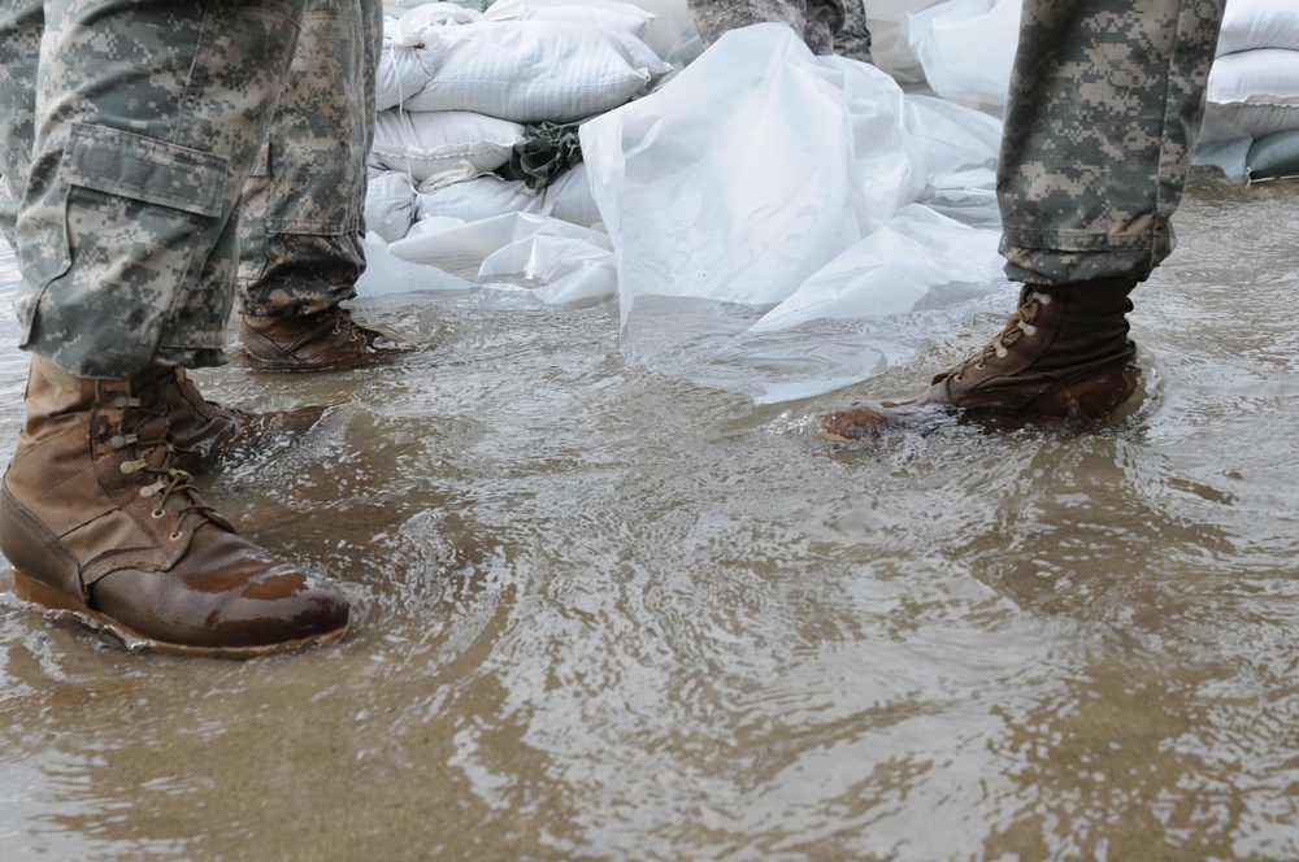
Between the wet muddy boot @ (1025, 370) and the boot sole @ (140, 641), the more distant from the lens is the wet muddy boot.
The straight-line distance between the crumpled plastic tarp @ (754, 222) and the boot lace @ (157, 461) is 0.98m.
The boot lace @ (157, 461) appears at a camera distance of 1.40m.
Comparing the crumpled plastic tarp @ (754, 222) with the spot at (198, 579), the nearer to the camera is the spot at (198, 579).
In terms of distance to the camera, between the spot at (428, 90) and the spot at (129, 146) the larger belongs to the spot at (428, 90).
